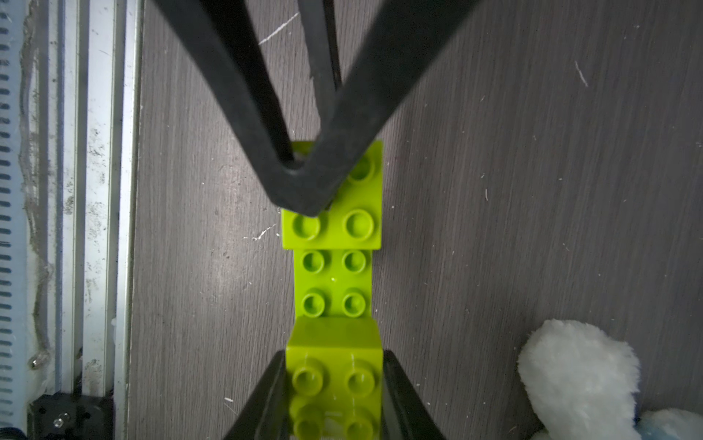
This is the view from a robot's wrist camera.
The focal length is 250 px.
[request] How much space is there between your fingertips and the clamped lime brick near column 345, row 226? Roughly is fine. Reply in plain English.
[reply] Estimated at 5 centimeters.
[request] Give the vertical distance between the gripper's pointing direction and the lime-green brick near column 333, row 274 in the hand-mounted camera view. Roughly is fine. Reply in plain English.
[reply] Shift 3 centimeters up to line up.
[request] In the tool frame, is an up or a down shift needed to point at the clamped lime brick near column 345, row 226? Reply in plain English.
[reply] Move the gripper up.
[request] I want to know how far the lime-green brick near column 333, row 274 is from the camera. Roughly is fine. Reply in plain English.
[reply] The depth is 10 centimeters.
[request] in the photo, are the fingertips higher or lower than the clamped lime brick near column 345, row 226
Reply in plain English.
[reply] The fingertips are lower in the photo.
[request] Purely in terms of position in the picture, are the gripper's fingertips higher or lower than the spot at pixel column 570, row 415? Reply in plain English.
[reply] In the picture, the gripper's fingertips appear higher than the spot at pixel column 570, row 415.
